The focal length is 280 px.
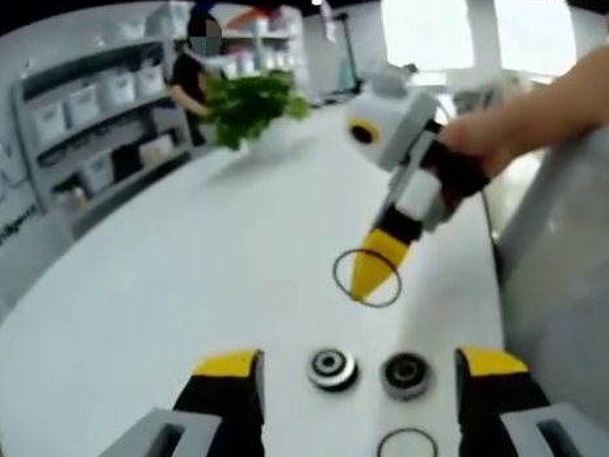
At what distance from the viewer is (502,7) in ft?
8.727

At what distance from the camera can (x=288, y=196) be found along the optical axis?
23.31 inches

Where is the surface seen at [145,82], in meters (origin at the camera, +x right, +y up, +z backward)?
(-1.366, 1.152, -1.786)

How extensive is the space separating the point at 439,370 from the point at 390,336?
0.060 m

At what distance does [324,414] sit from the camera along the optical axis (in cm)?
19.5

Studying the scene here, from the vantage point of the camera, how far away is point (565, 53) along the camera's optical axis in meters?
2.367

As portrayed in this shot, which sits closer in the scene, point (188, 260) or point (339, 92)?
point (188, 260)

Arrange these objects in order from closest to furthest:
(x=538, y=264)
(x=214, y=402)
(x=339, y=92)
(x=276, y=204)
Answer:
(x=214, y=402) → (x=538, y=264) → (x=276, y=204) → (x=339, y=92)

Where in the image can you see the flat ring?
(407, 455)

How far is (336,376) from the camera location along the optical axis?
207 mm

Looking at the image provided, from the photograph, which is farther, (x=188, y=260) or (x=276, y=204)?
(x=276, y=204)

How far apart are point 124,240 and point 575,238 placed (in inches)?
34.77

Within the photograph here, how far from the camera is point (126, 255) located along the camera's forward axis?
0.560m

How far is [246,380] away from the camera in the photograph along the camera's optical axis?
0.284ft

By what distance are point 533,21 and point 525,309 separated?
543.8 centimetres

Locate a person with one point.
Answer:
(194,62)

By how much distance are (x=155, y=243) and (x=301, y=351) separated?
0.462 metres

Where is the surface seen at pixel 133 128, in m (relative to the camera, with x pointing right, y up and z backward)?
(-1.733, 0.944, -2.248)

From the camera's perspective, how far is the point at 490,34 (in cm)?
306.4
